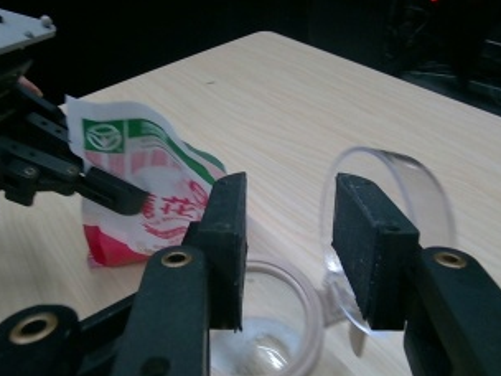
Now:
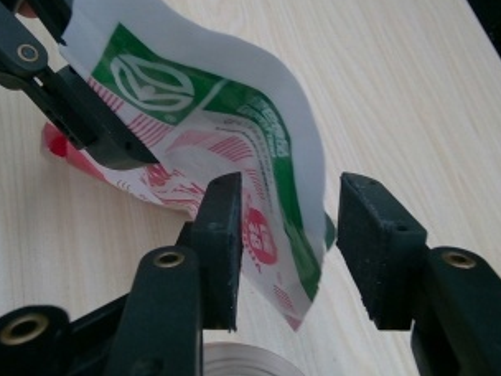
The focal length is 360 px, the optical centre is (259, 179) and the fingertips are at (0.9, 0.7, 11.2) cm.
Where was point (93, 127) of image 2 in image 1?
[111, 191]
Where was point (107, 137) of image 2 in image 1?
[120, 192]
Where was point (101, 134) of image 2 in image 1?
[117, 192]
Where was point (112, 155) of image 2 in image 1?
[126, 203]
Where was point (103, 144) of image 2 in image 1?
[120, 200]
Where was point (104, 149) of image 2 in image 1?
[121, 202]
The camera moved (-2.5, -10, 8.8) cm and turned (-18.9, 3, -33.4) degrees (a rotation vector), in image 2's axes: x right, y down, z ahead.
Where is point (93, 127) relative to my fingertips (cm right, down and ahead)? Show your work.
In image 1: (111, 191)
Lens distortion: small
Without the rotation = (111, 191) rotated by (18.9, -3, 33.4) degrees = (132, -27)
Disparity in y = -27 − 127 = -154 px
Pixels from centre = -27 − 179 = -206 px
Depth = (focal length × move down − pixels from centre × move ahead) / disparity = (360 × (-10) − (-206) × 8.8) / (-154) = (-3600 − (-1812.8)) / (-154) = -1787.2 / (-154) = 11.6 cm
Right of the camera = (x − centre x) × depth / focal length = (93 − 259) × 11.6 / 360 = -5.3 cm
Down from the camera = (y − centre y) × depth / focal length = (127 − 179) × 11.6 / 360 = -1.7 cm
Offset = (right, down, depth) − fingertips = (-5.3, -1.7, 11.6) − (0.9, 0.7, 11.2) = (-6.2, -2.4, 0.4) cm
If I closed now, would that point be between the fingertips? no
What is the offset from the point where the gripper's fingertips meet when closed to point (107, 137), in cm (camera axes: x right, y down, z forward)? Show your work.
In image 1: (120, 192)
Lens distortion: small
Without the rotation = (120, 192) rotated by (18.9, -3, 33.4) degrees = (140, -19)
Disparity in y = -19 − 137 = -156 px
Pixels from centre = -19 − 179 = -198 px
Depth = (focal length × move down − pixels from centre × move ahead) / disparity = (360 × (-10) − (-198) × 8.8) / (-156) = (-3600 − (-1742.4)) / (-156) = -1857.6 / (-156) = 11.9 cm
Right of the camera = (x − centre x) × depth / focal length = (107 − 259) × 11.9 / 360 = -5.0 cm
Down from the camera = (y − centre y) × depth / focal length = (137 − 179) × 11.9 / 360 = -1.4 cm
Offset = (right, down, depth) − fingertips = (-5.0, -1.4, 11.9) − (0.9, 0.7, 11.2) = (-5.9, -2.1, 0.7) cm
If I closed now, would that point be between the fingertips? no
